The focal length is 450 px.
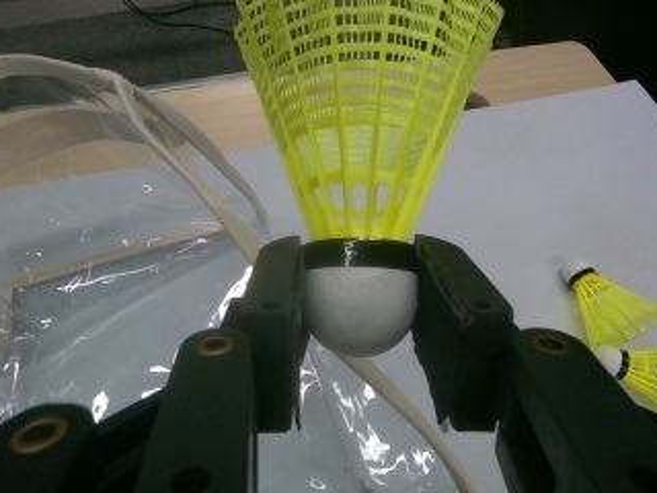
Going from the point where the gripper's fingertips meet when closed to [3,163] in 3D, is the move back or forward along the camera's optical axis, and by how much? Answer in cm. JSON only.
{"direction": "forward", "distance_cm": 13.8}

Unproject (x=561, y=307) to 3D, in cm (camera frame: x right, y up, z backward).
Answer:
(21.8, -5.7, -42.2)

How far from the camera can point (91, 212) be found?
361 millimetres

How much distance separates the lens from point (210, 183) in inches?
15.50

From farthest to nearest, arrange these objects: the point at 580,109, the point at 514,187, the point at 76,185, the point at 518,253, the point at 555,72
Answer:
1. the point at 555,72
2. the point at 580,109
3. the point at 514,187
4. the point at 518,253
5. the point at 76,185

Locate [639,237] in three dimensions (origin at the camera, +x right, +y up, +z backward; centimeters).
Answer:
(33.2, 1.0, -48.3)

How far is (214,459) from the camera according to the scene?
5.0 centimetres

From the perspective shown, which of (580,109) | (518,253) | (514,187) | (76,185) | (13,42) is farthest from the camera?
(13,42)

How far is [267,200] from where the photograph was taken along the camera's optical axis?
0.401m

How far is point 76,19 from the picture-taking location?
133.7 centimetres

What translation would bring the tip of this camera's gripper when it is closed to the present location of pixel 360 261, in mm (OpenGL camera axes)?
(1, 4, 20)

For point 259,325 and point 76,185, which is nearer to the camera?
point 259,325

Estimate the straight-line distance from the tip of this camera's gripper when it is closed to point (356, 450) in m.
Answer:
0.254

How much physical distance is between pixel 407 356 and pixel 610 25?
4.116ft

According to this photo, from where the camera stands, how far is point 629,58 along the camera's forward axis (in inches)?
44.93

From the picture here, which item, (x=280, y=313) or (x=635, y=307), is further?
(x=635, y=307)

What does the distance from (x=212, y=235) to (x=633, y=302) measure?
0.356 meters

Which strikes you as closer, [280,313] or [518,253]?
[280,313]

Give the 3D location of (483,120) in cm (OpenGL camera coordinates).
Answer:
(17.6, 14.4, -51.1)

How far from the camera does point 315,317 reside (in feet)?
0.314

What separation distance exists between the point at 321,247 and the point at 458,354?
1.42 inches

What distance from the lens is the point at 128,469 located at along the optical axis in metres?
0.061

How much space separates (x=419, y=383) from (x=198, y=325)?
18.1 centimetres

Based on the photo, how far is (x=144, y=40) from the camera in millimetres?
1364

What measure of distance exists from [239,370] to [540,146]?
532 mm

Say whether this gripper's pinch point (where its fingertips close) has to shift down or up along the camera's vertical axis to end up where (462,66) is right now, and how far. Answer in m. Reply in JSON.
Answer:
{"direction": "up", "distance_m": 0.046}

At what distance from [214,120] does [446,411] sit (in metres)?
0.426
